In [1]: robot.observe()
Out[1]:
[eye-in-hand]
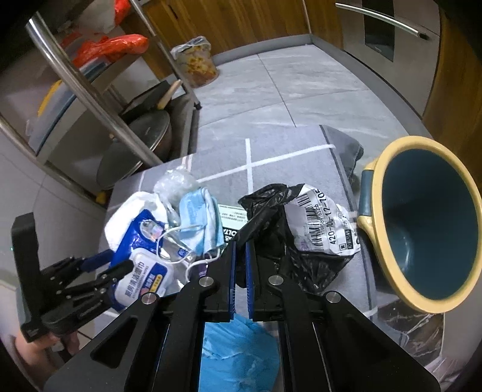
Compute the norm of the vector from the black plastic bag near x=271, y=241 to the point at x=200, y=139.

28.1 inches

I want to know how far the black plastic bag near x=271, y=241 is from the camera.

4.7 inches

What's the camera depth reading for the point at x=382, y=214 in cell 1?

6.6 inches

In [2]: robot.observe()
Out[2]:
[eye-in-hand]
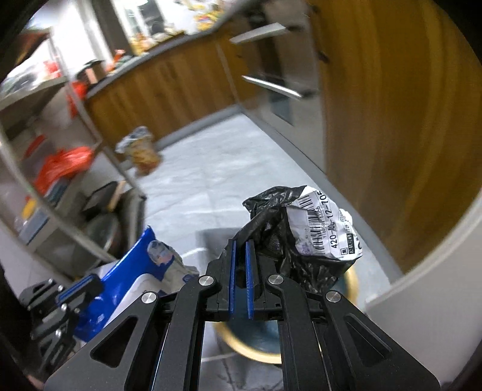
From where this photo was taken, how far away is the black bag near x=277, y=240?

4.8 inches

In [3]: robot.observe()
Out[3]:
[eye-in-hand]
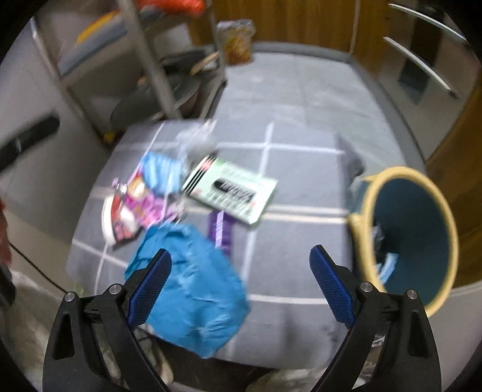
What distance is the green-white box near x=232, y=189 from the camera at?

10.5 inches

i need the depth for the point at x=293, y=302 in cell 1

2.4 inches

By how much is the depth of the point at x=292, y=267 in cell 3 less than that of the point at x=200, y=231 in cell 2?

9.0 inches

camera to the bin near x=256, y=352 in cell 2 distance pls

8.5 inches

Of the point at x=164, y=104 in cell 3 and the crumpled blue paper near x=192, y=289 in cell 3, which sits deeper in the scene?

the point at x=164, y=104 in cell 3

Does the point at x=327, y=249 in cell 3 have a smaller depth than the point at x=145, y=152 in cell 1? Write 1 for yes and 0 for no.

1

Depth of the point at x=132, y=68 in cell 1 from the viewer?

32.4 inches

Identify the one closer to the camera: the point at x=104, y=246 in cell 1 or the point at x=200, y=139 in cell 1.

the point at x=104, y=246 in cell 1

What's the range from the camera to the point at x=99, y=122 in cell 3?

20.4 inches

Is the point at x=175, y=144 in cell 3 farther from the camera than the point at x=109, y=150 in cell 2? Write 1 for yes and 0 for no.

0

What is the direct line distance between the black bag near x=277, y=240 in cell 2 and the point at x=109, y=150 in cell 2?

40.2 inches

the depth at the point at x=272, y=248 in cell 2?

4.9 inches

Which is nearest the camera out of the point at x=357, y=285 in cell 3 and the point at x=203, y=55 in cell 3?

the point at x=357, y=285 in cell 3

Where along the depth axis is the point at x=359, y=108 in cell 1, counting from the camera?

22.5 inches

